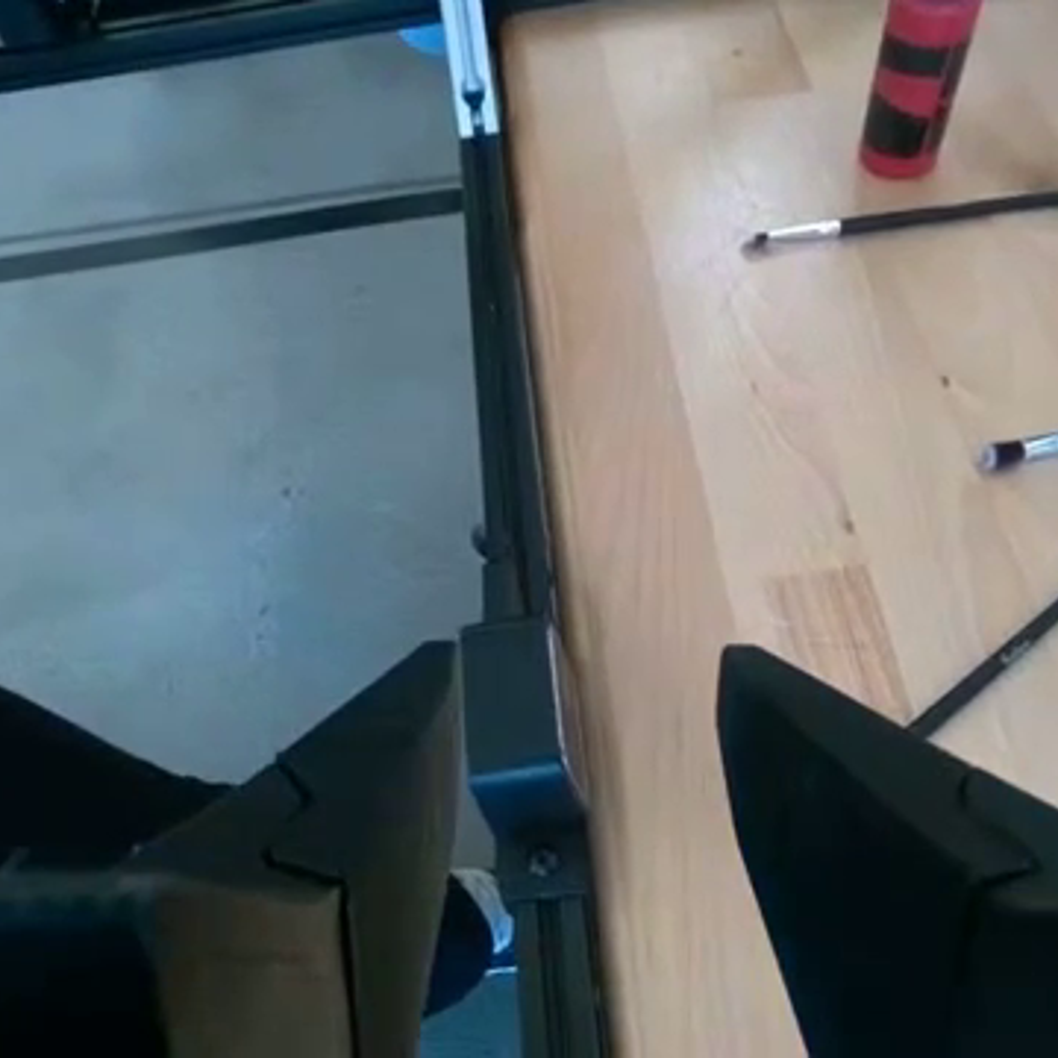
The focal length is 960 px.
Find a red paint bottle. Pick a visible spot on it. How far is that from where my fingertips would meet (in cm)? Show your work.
Where the fingertips would meet: pixel (602, 685), depth ~ 10.9 cm
Red paint bottle: pixel (921, 104), depth ~ 38.3 cm
Ahead = object depth - fingertip depth = 38.3 - 10.9 = 27.4 cm
Right of the fingertips ~ 15.6 cm
Down from the fingertips ~ -18.7 cm
Distance = sqrt(ahead**2 + right**2 + down**2) = sqrt(27.4**2 + 15.6**2 + (-18.7)**2) = 36.7 cm
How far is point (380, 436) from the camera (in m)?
1.47
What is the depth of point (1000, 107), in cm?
43.3
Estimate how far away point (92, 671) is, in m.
1.30
